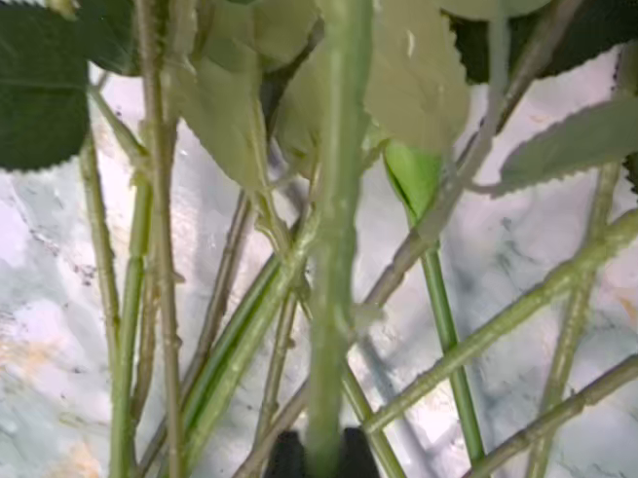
From the camera's point of view, is the spot at column 485, row 388 more than 9.1 centimeters away? (Y/N)

Y.

camera distance: the spot at column 155, row 138 less than the spot at column 447, row 434? (Y/N)

Y.

I'd like the distance from the camera to the spot at column 66, row 366. Measure in cm. Roughly is fine. Digits only.

23

Estimate how far the spot at column 66, row 366 lies from the spot at column 506, row 301 in the physical scene. Measure in cm. Roughly is fine. Digits only.

15

